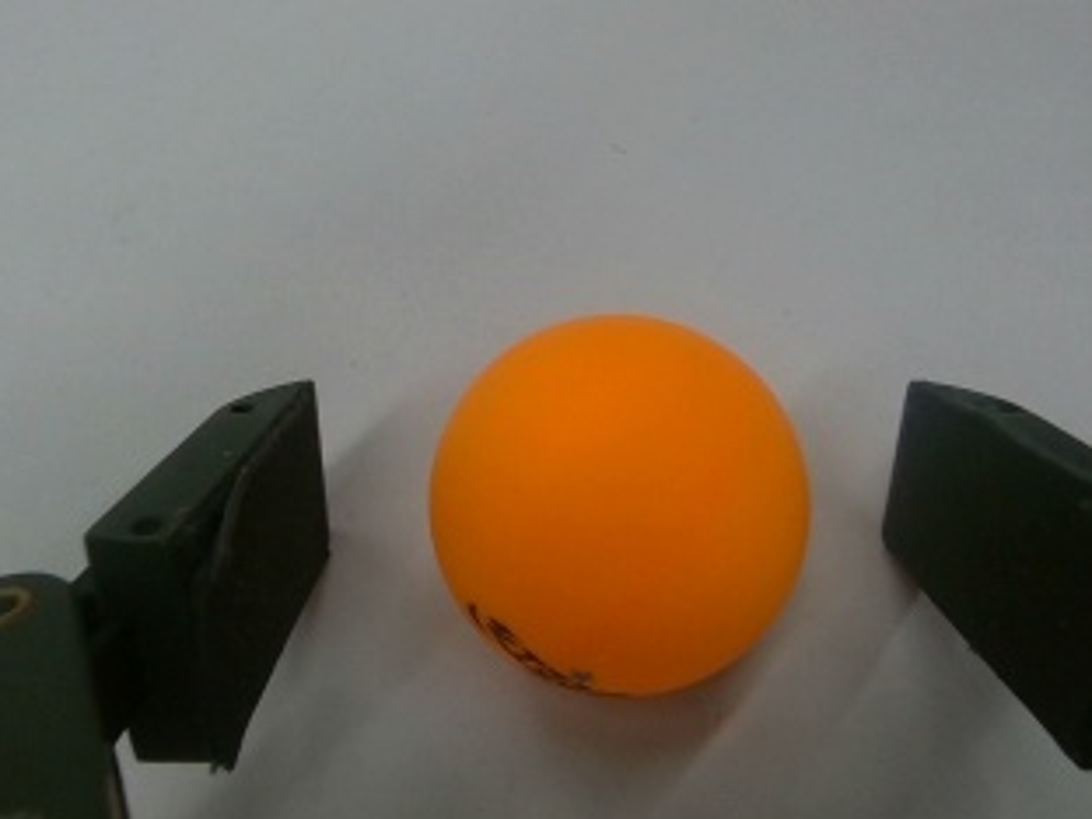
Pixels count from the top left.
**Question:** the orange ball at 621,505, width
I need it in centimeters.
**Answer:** 3.8

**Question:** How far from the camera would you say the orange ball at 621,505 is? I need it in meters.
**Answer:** 0.068

